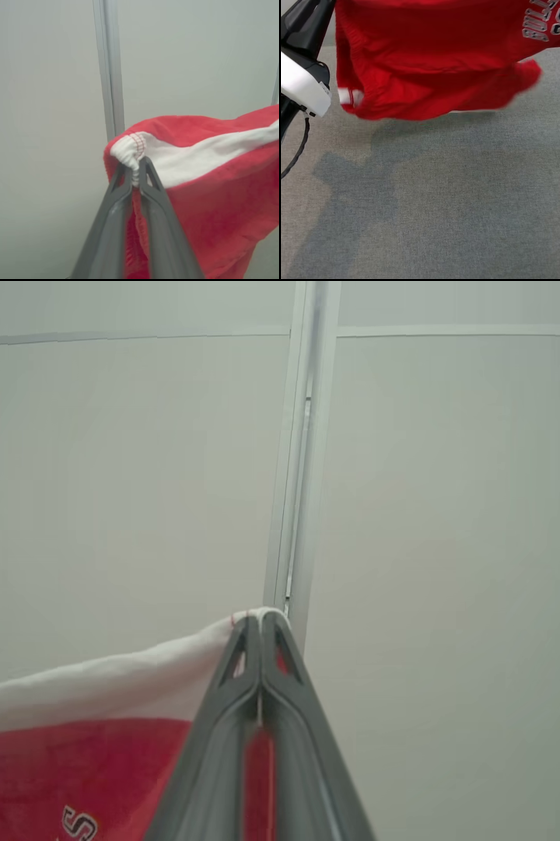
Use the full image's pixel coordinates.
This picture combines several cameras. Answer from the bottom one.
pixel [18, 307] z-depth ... 0.706 m
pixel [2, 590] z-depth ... 0.668 m
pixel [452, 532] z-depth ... 0.588 m
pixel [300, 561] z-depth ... 0.617 m
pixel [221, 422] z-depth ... 0.654 m
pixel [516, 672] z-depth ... 0.554 m
